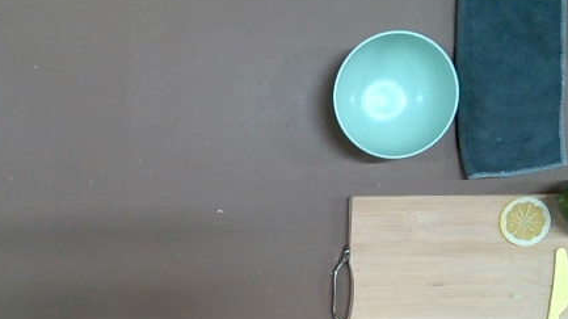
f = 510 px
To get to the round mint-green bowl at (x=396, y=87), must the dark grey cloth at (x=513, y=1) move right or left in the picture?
Left

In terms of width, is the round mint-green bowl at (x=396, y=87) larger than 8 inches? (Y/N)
N

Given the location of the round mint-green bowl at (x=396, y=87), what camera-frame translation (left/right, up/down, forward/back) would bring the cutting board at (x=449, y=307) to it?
3.0 inches left, then 10.1 inches up, then 1.5 inches back

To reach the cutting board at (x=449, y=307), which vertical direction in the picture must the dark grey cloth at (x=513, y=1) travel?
Down

